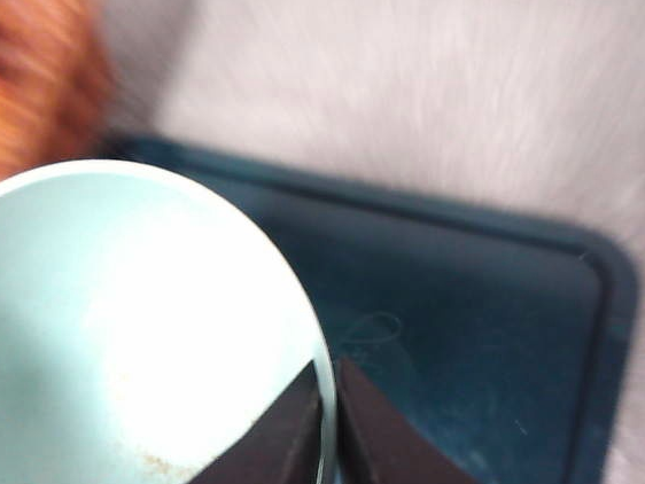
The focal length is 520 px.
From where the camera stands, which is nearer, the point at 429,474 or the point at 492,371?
the point at 429,474

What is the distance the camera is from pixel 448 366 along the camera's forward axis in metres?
0.219

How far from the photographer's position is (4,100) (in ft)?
0.779

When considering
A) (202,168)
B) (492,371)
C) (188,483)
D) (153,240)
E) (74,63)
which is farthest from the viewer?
(202,168)

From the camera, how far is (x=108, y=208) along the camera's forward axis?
130 mm

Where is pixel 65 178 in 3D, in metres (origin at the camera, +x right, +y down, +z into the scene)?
(-0.059, -0.015, 0.120)

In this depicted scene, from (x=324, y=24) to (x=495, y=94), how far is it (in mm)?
97

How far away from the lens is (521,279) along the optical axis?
22.0 centimetres

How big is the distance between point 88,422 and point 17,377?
0.076 feet

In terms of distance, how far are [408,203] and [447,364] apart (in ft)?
0.241

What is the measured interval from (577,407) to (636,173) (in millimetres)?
103

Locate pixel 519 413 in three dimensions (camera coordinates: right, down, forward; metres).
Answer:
(0.080, 0.069, 0.208)

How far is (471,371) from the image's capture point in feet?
0.709

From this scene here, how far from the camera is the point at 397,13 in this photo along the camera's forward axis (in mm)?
267

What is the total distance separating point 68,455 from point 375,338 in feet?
0.417

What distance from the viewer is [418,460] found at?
0.077 metres

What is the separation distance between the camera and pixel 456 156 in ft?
0.797

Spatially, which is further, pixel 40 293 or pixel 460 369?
pixel 460 369

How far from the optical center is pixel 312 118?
10.40 inches

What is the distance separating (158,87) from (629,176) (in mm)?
239

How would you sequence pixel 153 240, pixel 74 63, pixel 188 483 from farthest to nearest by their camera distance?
1. pixel 74 63
2. pixel 153 240
3. pixel 188 483

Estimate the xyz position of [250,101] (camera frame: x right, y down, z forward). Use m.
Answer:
(-0.038, -0.074, 0.275)

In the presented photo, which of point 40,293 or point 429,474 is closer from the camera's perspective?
point 429,474
